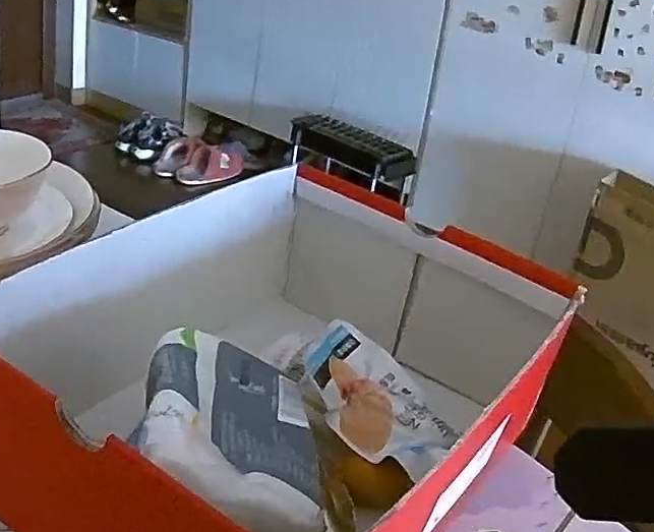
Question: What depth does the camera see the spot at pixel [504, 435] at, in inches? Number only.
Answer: 16.1

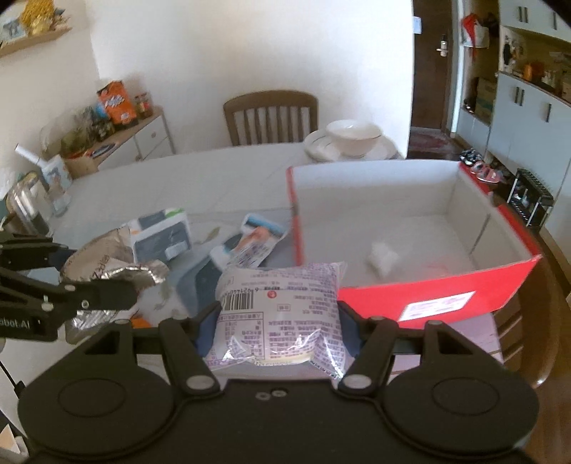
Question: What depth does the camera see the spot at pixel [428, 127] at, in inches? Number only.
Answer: 101.4

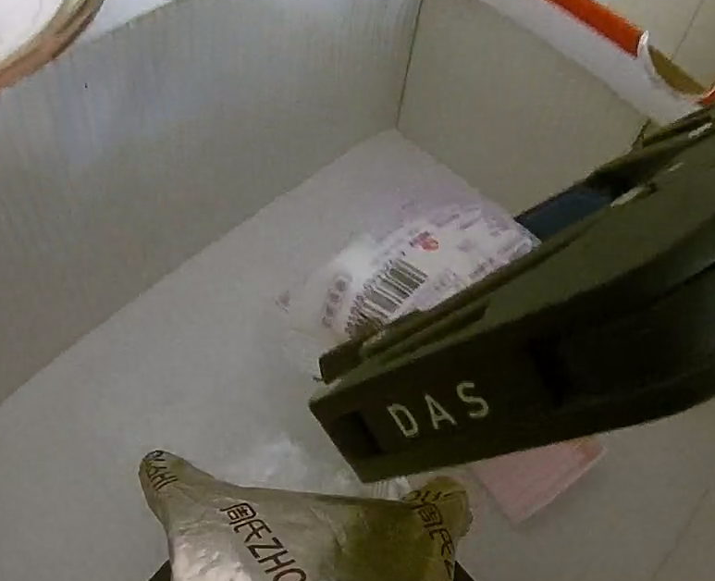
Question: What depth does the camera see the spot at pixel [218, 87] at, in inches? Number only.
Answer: 8.3

